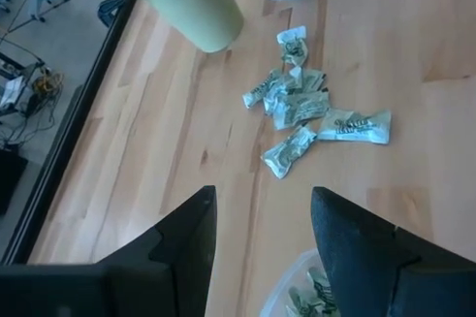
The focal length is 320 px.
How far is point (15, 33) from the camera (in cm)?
344.4
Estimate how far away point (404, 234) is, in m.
0.071
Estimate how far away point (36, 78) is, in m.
2.757
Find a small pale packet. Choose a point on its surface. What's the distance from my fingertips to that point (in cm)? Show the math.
Where the fingertips would meet: at (265, 200), depth ~ 11.0 cm
Small pale packet: at (346, 126), depth ~ 27.3 cm
Forward = object depth - fingertip depth = 27.3 - 11.0 = 16.3 cm
Right of the fingertips ~ 8.6 cm
Down from the fingertips ~ -3.5 cm
Distance = sqrt(forward**2 + right**2 + down**2) = sqrt(16.3**2 + 8.6**2 + (-3.5)**2) = 18.8 cm
